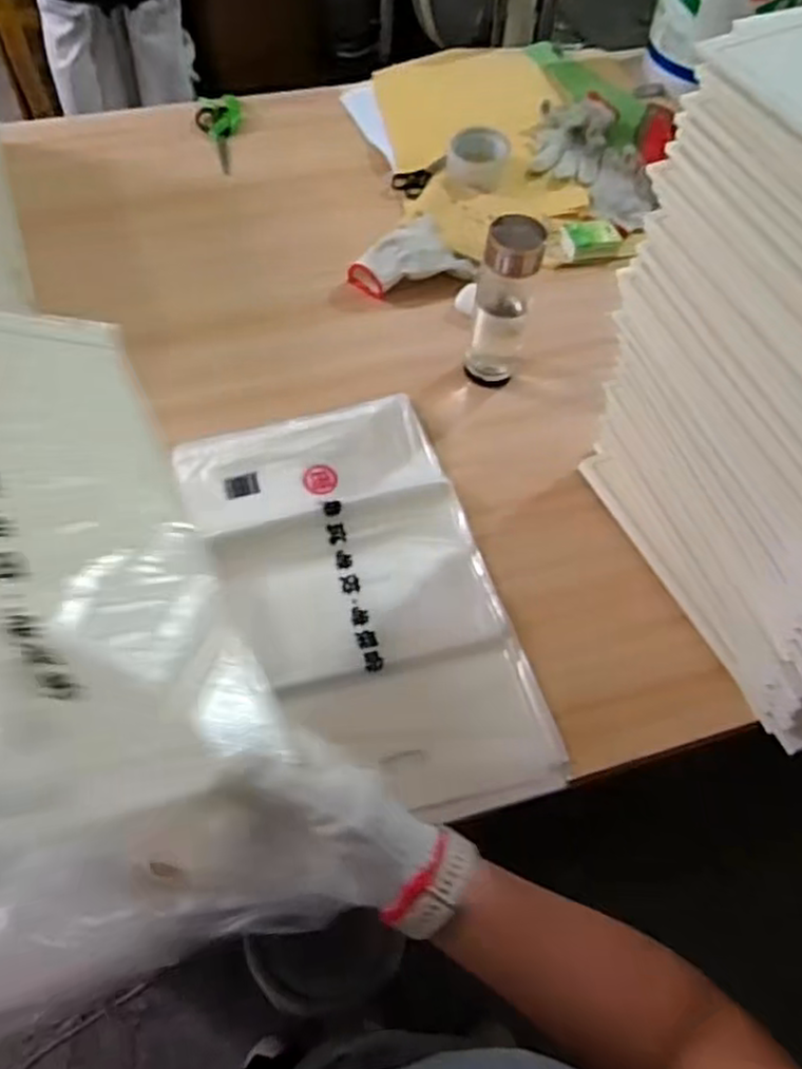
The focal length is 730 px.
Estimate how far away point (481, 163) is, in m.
1.03
